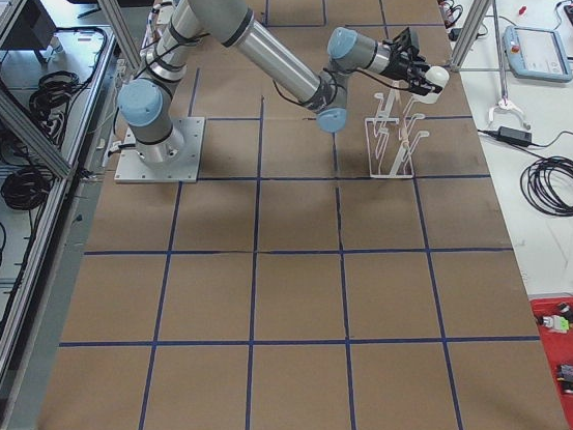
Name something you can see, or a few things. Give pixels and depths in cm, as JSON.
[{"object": "white wire cup rack", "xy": [390, 156], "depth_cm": 120.7}, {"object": "coiled black cable", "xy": [536, 185], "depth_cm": 123.9}, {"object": "black power adapter", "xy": [513, 135], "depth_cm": 132.9}, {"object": "blue teach pendant", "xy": [527, 52], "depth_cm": 151.7}]
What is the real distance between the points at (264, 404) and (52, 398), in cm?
49.3
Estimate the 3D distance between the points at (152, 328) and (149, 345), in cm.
3.9
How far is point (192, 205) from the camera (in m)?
1.14
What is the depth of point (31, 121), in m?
1.69
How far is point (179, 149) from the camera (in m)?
1.20
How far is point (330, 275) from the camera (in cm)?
102.8
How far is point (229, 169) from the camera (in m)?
1.20
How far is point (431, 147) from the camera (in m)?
1.23
